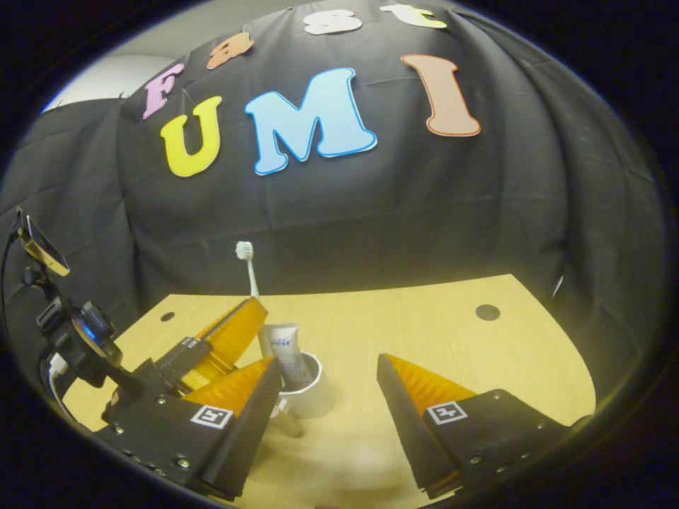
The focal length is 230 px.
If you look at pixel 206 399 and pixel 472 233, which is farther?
pixel 472 233

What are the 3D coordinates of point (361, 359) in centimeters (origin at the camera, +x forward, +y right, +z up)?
(33.3, 3.7, -19.3)

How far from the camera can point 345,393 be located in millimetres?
272

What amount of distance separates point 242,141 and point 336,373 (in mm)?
693

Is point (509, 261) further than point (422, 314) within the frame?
Yes

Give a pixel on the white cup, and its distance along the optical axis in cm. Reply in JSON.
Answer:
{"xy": [312, 397], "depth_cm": 20.8}

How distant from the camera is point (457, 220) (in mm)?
512

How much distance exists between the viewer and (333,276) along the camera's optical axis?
63.0cm

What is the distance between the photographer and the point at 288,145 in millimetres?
526

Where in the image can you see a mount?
(42,244)

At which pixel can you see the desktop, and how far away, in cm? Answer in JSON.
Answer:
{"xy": [413, 332], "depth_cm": 37.2}

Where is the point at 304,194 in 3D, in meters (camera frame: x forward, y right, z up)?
(0.564, -0.089, 0.175)

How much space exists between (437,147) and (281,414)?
0.624m

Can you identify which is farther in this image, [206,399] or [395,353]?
[395,353]

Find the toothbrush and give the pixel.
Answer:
(245, 256)

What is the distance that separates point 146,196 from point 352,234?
2.827ft

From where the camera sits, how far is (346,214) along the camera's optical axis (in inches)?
22.05

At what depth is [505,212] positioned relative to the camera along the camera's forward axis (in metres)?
0.470

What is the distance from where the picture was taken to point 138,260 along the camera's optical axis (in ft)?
2.507

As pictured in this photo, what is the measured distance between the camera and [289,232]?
610mm

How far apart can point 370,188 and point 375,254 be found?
0.190 meters

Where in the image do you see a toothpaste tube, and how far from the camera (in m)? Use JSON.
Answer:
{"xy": [286, 350], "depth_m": 0.218}
